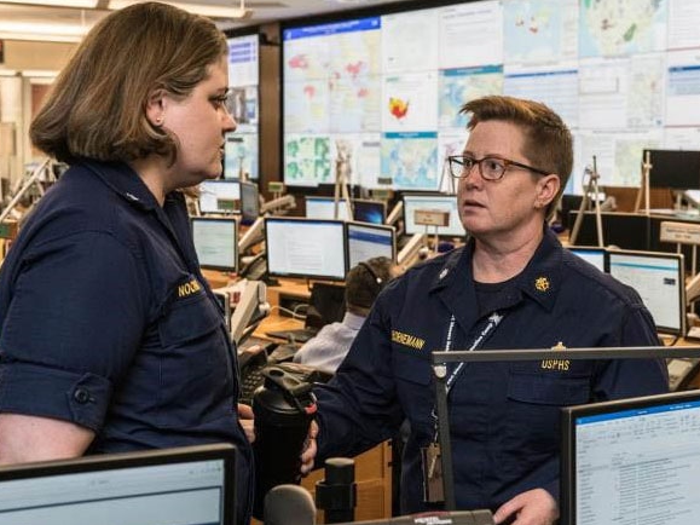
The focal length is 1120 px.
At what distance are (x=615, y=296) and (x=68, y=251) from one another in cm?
100

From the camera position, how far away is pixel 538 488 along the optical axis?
1.89m

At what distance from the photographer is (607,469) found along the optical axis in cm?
143

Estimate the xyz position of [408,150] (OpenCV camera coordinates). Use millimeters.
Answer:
(618, -1190, 11876)

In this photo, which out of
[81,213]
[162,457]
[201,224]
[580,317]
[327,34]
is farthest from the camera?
[327,34]

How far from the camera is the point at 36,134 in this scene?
155cm

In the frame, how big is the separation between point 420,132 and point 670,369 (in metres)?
7.81

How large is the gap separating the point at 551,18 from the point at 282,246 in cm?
475

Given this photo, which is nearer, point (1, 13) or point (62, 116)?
point (62, 116)

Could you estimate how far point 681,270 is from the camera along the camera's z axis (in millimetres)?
4404

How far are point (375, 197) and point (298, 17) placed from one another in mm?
5830

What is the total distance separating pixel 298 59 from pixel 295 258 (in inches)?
301

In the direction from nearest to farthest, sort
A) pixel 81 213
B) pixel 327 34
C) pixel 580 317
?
pixel 81 213 → pixel 580 317 → pixel 327 34

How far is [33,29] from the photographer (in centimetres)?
919

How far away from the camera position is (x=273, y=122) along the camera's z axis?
1394cm

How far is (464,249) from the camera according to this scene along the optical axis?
214cm

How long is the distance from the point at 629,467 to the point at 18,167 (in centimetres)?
1610

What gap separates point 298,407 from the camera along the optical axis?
1.79 metres

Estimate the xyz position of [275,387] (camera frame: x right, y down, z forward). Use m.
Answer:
(-0.12, 0.20, 1.79)

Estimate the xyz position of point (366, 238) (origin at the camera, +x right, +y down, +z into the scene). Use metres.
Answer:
(0.09, -0.13, 5.93)

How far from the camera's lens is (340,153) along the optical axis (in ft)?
28.2

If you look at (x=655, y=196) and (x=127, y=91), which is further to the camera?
(x=655, y=196)

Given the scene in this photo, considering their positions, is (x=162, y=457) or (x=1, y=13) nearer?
(x=162, y=457)
